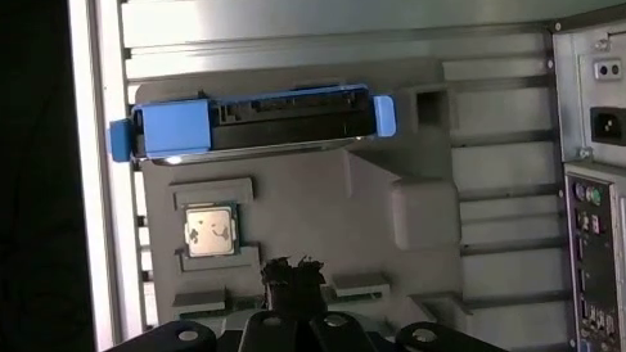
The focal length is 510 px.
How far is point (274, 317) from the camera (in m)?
0.11
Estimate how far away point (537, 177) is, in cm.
36.3
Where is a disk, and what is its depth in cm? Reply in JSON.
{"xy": [257, 123], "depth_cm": 20.5}
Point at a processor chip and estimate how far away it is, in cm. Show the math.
Location: (210, 233)
Opposite edges: (184, 232), (236, 229)
Apparent size = √((236 - 184)² + (232 - 229)²) = 52 px
Physical size ≈ 3.5 cm
Depth = focal length × physical size / apparent size = 510 × 3.5 / 52 = 34.3 cm
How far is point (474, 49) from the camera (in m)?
0.36
